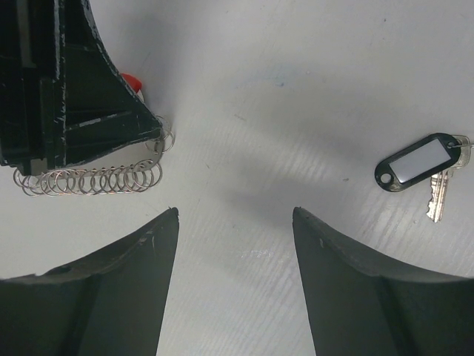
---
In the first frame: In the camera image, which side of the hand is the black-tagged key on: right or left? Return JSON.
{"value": "right"}

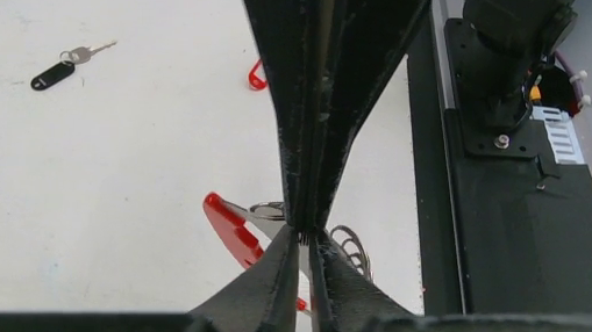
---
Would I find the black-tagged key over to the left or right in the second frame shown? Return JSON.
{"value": "left"}

